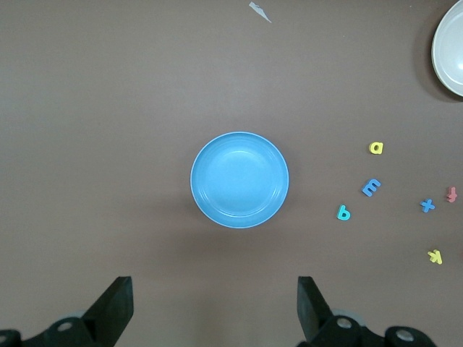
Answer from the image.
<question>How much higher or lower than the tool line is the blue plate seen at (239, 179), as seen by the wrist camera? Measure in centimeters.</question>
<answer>Estimate: 2 cm up.</answer>
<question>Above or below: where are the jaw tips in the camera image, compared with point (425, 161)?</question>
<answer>The jaw tips appear below point (425, 161) in the camera image.</answer>
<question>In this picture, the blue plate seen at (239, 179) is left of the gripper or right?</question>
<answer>Going by the photo, right.</answer>
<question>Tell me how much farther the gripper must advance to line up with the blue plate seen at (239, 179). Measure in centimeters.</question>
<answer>Roughly 42 cm.</answer>
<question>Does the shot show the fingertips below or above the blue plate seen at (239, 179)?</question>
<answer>The fingertips appear below the blue plate seen at (239, 179) in the shot.</answer>
